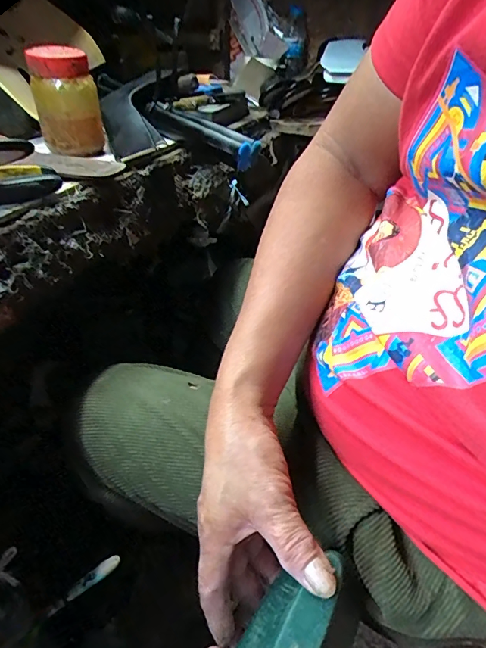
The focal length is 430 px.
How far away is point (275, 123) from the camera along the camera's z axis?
863mm

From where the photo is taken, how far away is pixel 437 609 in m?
0.297

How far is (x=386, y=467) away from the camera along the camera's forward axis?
0.970ft

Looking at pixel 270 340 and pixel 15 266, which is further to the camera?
pixel 15 266

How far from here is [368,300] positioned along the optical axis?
0.294m

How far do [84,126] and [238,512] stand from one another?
0.485 meters

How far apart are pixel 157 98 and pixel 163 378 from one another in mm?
441

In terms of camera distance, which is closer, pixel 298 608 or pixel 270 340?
pixel 298 608

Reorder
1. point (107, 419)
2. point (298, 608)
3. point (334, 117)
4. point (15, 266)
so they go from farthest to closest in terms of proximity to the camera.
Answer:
point (107, 419), point (15, 266), point (334, 117), point (298, 608)

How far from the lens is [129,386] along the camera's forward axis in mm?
449

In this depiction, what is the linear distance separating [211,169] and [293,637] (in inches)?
21.86

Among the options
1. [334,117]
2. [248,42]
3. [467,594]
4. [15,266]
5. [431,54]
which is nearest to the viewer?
[431,54]

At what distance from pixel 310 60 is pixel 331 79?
10.38 inches

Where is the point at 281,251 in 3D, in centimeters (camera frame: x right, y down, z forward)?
(3.1, -5.8, 34.0)

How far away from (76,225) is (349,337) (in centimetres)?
30.6

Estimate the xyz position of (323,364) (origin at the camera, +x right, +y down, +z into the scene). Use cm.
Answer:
(6.3, 3.2, 33.4)

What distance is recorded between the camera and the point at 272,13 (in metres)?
1.013

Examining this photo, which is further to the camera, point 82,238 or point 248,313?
point 82,238

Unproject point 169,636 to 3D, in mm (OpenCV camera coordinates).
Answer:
(-129, 551, 751)

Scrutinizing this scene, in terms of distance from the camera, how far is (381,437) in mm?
292

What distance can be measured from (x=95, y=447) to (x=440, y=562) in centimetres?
32.1

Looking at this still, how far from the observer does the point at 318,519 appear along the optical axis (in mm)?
326

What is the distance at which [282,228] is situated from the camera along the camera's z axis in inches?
13.66
